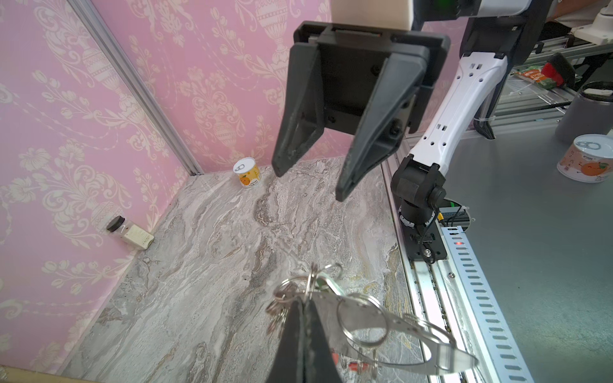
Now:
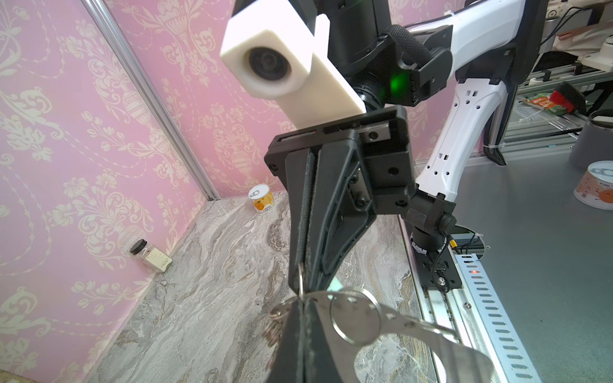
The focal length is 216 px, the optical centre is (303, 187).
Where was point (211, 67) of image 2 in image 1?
[186, 23]
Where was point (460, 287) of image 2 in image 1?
[445, 258]
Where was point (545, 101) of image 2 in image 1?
[536, 74]
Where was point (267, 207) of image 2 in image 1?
[253, 182]
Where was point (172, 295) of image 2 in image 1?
[156, 272]
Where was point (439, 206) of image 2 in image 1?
[432, 177]
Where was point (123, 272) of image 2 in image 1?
[100, 250]
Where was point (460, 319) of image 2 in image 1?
[443, 288]
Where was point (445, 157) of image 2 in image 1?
[444, 128]
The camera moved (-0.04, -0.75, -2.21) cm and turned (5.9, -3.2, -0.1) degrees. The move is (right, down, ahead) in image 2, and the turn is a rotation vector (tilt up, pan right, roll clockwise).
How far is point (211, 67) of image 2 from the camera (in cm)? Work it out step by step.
In image 1: (186, 23)
Lens distortion: small, but non-square pixels can throw off triangulation
Depth by eye ~ 64.2 cm
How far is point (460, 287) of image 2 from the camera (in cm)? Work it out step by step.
In image 1: (445, 258)
Lens distortion: small, but non-square pixels can throw off triangulation
Depth by eye ~ 40.9 cm
